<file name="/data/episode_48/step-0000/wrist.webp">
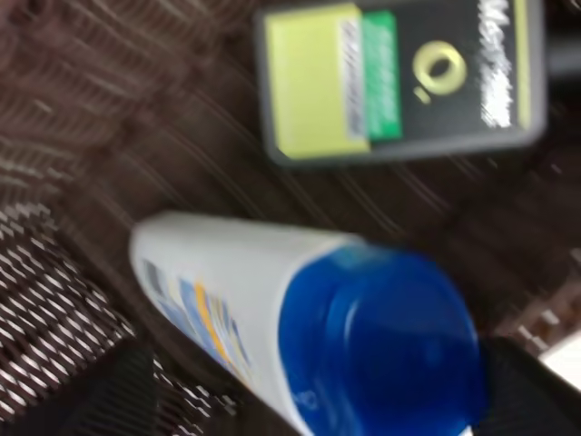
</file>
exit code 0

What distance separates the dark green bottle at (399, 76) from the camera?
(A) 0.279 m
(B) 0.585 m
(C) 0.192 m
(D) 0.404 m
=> C
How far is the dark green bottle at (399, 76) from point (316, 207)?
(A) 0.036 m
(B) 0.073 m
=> B
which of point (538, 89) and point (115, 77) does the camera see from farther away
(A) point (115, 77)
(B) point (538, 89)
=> A
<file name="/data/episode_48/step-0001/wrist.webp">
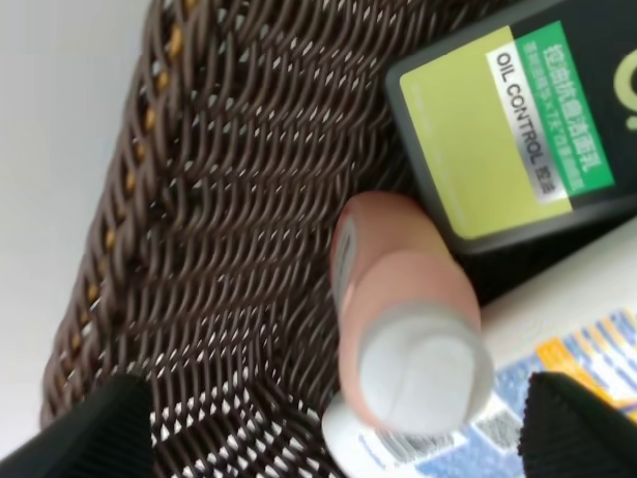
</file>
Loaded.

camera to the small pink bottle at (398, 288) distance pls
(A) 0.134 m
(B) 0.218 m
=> A
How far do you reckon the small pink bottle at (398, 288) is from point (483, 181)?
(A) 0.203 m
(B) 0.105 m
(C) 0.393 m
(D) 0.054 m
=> D
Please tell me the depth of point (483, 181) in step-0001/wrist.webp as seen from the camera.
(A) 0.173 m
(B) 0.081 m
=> A
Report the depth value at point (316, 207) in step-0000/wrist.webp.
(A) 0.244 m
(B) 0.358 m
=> A
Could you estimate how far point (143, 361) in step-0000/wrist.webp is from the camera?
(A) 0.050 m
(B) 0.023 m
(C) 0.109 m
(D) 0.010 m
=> C
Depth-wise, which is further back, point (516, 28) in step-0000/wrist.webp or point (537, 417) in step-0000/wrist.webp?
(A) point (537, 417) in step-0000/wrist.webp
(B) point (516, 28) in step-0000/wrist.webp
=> B
